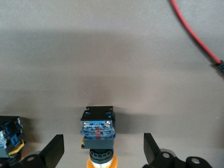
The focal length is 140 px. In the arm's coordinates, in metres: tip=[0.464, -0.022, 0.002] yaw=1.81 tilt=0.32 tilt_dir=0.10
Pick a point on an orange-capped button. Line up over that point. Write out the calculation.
Orange-capped button: pixel (98, 129)
Where the gripper would land: (104, 136)
Offset right in the image ≈ -0.004 m
Offset up in the image ≈ 0.025 m
Image right, in the arm's axes = (cos(yaw), sin(yaw)) = (cos(1.81), sin(1.81)) = (-0.237, 0.972)
Image up, in the arm's axes = (-sin(yaw), cos(yaw)) = (-0.972, -0.237)
Move = offset right × image right + offset up × image up = -0.004 × (-0.237, 0.972) + 0.025 × (-0.972, -0.237) = (-0.023, -0.010) m
Target = tip + move = (0.464, -0.022) + (-0.023, -0.010) = (0.441, -0.032) m
Length of the move = √((-0.023)² + (-0.010)²) = 0.025 m
Lined up before the move (within 0.02 m)? 0.025 ≥ 0.02, so no
